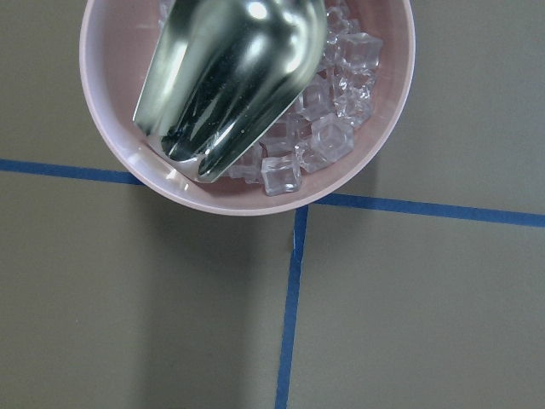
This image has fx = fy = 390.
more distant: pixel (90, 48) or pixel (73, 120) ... pixel (73, 120)
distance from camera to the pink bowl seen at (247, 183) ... 28.7 cm
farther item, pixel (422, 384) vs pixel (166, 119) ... pixel (422, 384)
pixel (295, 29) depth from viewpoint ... 24.2 cm
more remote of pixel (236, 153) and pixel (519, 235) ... pixel (519, 235)
